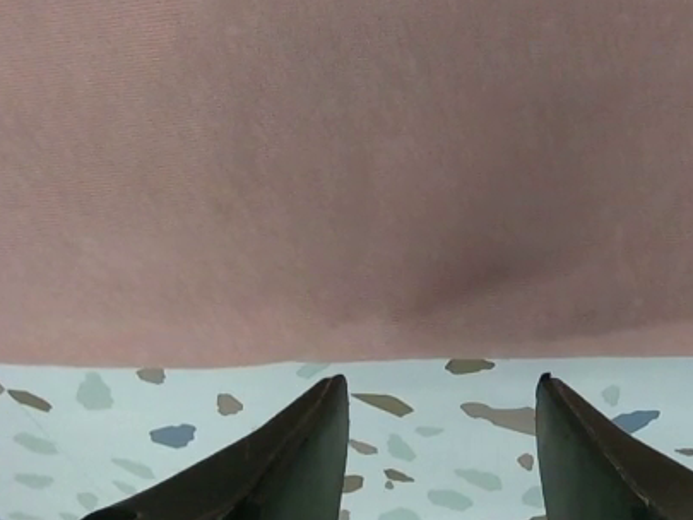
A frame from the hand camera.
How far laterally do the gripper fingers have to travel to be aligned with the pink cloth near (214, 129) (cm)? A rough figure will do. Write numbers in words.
Left by five centimetres
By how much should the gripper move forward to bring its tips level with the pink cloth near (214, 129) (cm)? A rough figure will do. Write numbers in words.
Four centimetres
